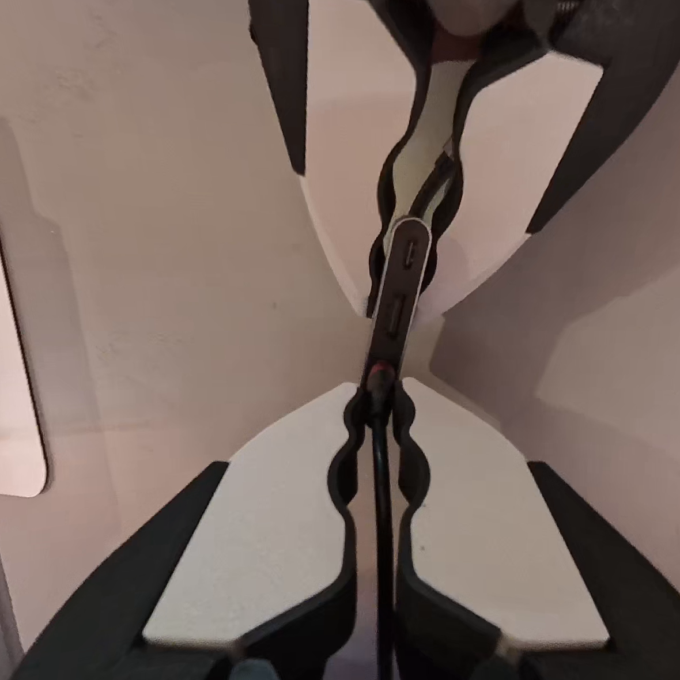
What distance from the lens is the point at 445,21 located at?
130mm

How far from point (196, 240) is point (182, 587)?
24.1 centimetres

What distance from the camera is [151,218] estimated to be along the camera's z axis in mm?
298

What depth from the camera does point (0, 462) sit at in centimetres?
38.6

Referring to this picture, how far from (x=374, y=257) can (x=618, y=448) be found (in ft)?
0.440

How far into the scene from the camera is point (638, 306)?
18.2cm

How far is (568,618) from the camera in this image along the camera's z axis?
0.057 m

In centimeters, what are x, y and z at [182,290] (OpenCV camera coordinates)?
(-8.9, -2.4, 29.1)

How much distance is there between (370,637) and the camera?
24.5 cm

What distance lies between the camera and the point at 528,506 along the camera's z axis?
7.7 centimetres

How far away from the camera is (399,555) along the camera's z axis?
6.9 centimetres

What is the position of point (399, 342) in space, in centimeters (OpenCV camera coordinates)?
(1.9, 0.2, 13.9)

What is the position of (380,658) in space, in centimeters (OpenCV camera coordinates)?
(1.2, 9.3, 12.0)

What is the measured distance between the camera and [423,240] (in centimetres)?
13.4
